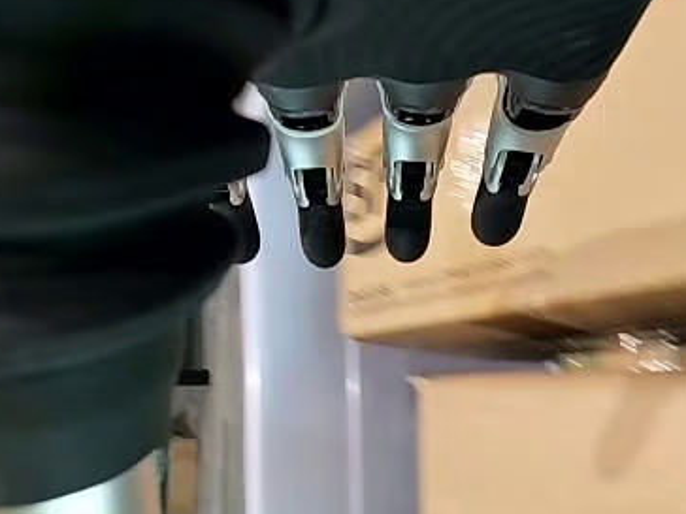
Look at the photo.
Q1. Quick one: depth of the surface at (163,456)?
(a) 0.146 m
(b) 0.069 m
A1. (b)

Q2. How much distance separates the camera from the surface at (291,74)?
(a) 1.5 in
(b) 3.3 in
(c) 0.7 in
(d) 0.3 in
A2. (b)

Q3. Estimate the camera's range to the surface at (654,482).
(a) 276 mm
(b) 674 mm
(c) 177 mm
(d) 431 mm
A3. (a)

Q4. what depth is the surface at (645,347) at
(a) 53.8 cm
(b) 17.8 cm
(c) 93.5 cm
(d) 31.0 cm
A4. (d)

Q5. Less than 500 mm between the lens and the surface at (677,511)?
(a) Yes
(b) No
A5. (a)

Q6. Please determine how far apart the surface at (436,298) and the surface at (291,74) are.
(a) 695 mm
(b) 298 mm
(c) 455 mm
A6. (b)

